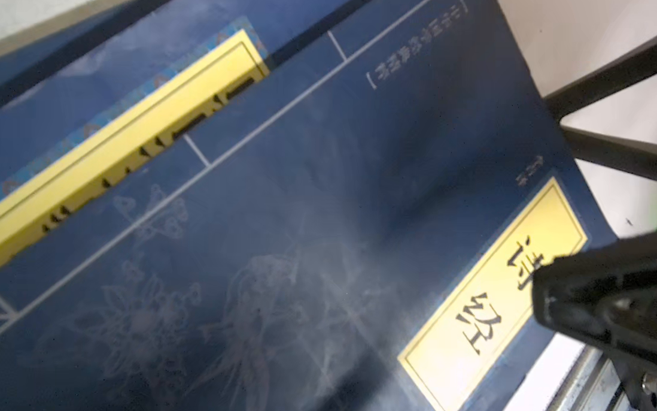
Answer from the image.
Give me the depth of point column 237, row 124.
I'd say 4.3 inches.

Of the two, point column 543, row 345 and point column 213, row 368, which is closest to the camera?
Point column 213, row 368, I think.

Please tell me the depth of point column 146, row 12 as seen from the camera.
Roughly 4.7 inches from the viewpoint.

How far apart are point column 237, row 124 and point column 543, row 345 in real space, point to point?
About 5.2 inches, straight-line.

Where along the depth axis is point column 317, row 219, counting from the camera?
Roughly 4.6 inches.

